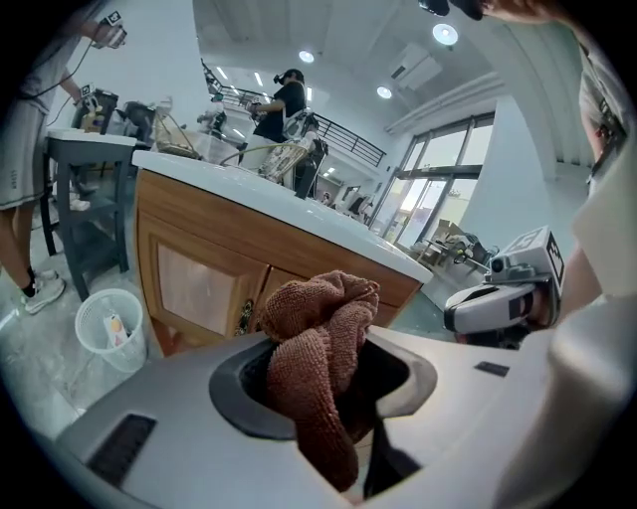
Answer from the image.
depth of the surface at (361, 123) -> Depth: 408 centimeters.
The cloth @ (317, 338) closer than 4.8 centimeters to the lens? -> no
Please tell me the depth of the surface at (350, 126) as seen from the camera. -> I'd estimate 414 centimeters.
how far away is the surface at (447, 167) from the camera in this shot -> 250 centimeters, roughly.
